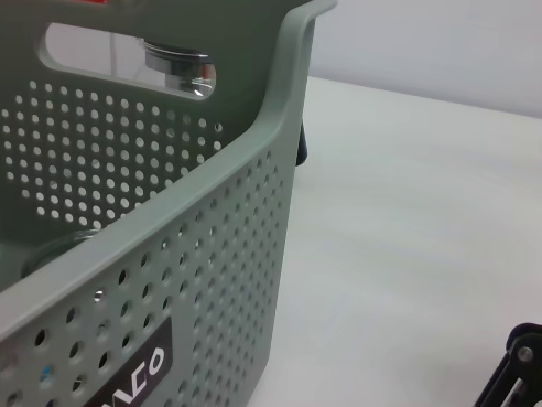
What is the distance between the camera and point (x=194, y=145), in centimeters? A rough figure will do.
36 centimeters
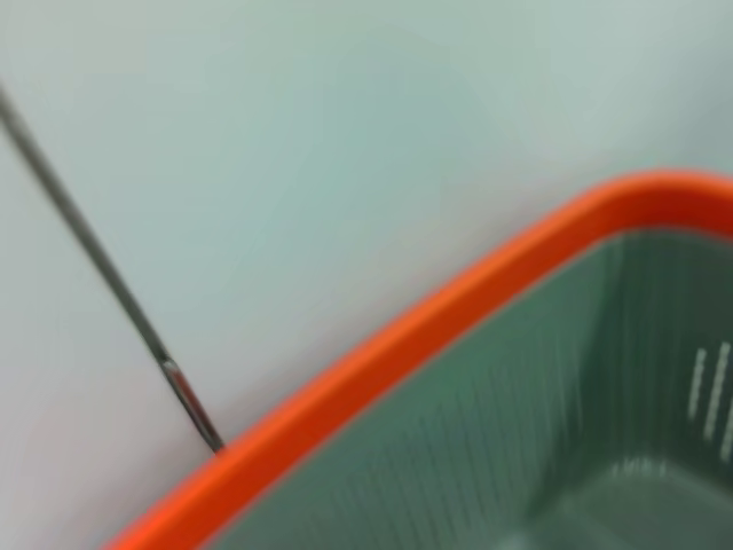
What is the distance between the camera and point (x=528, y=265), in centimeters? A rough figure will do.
30 centimeters
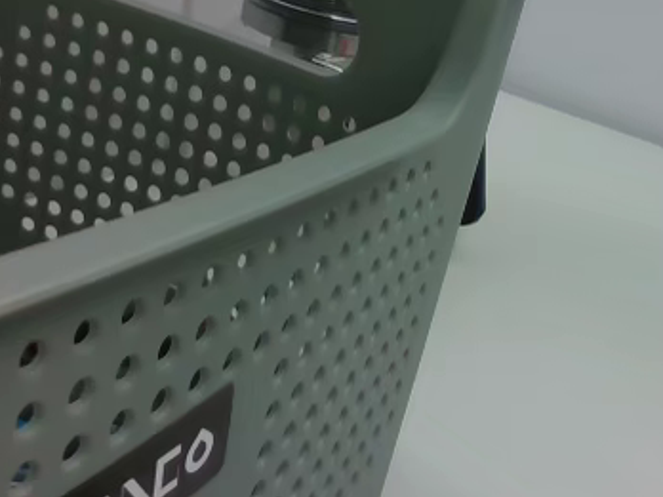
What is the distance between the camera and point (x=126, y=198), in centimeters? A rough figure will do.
42 centimeters
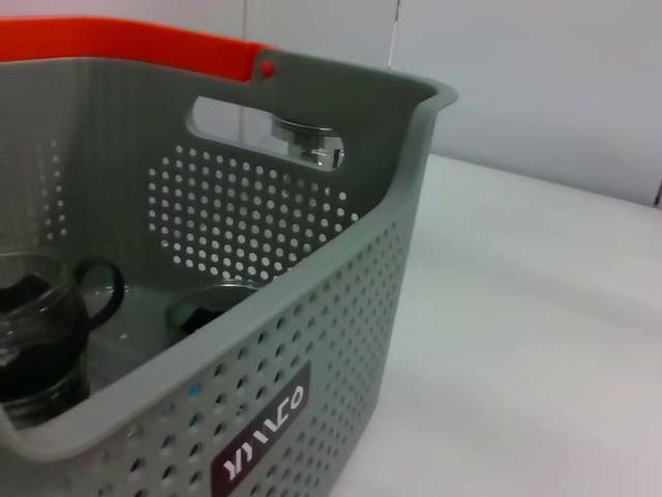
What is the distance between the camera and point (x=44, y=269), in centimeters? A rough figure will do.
32 centimeters
